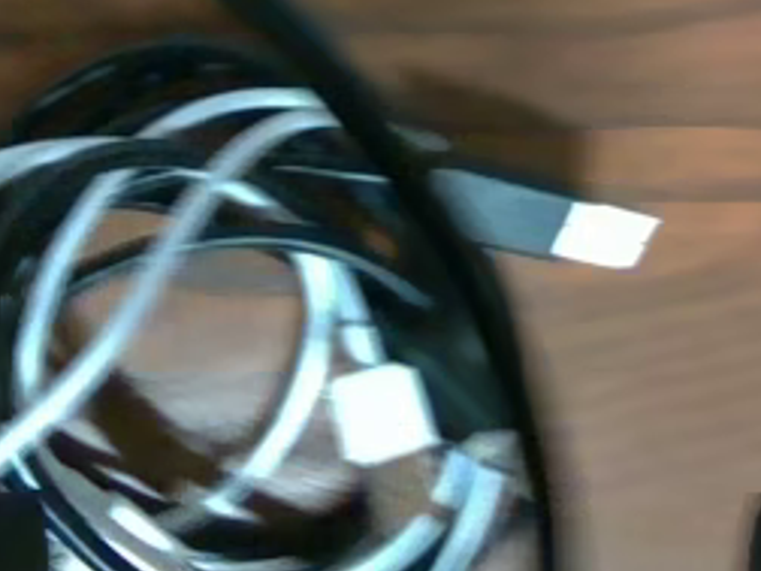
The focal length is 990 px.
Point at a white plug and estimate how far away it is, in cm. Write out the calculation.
Location: (375, 421)
Edge pixels: (370, 370), (394, 461)
Apparent size = √((394 - 370)² + (461 - 370)²) = 94 px
Actual size ≈ 1.6 cm
Depth = focal length · actual size / apparent size = 990 · 1.6 / 94 = 16.9 cm
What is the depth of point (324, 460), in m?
0.182
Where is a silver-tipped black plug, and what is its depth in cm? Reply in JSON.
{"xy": [590, 237], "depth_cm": 19.0}
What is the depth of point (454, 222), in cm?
17.8
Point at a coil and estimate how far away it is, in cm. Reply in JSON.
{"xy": [188, 342], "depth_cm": 17.5}
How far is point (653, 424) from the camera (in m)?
0.201
